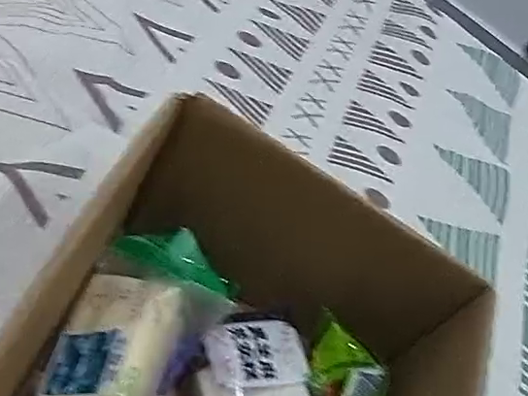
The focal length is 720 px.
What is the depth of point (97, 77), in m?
0.401
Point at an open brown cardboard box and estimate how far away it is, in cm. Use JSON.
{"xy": [340, 211], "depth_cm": 28.9}
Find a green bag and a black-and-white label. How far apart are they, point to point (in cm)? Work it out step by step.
Green bag: pixel (175, 254), depth ≈ 29.6 cm
Black-and-white label: pixel (261, 374), depth ≈ 29.6 cm
Difference across the image ≈ 6.1 cm
Depth difference = 29.6 - 29.6 = 0.0 cm
Total distance = √(difference across the image² + depth difference²) = √(6.1² + 0.0²) = 6.1 cm
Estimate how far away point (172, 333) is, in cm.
27.0
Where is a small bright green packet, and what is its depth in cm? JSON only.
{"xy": [349, 380], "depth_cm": 30.3}
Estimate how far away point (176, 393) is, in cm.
27.9
